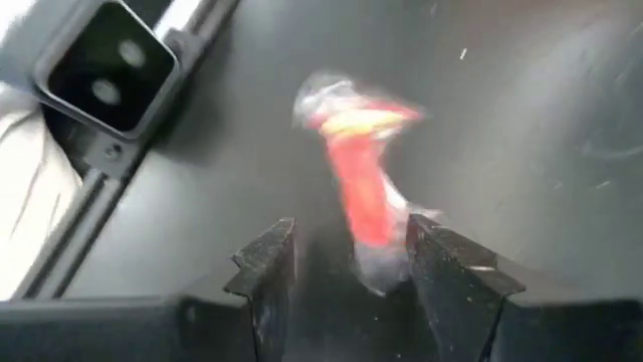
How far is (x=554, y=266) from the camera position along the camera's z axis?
0.111 m

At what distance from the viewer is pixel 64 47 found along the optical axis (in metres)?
0.106

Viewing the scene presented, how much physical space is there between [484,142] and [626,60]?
6.2 cm

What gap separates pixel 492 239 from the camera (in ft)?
0.383

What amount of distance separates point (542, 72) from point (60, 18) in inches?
6.86

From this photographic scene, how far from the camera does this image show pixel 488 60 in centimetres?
13.4

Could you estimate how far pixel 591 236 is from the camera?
0.112 meters

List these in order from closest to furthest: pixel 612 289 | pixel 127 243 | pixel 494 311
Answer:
pixel 494 311 → pixel 612 289 → pixel 127 243

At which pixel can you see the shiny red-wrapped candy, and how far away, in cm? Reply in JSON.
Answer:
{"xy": [364, 181], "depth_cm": 12.9}

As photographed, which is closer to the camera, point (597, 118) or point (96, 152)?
point (597, 118)

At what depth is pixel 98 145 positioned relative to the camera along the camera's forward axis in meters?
0.147

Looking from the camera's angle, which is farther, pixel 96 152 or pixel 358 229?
pixel 96 152

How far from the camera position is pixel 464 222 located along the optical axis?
0.120 meters

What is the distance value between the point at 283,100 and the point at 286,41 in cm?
3.1

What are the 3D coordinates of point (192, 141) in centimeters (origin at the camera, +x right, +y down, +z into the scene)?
(-5.8, -1.7, 15.0)

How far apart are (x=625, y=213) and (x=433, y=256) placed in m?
0.079

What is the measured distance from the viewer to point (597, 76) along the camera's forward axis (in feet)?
0.408

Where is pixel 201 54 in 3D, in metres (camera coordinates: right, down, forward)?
(-0.058, -0.061, 0.160)
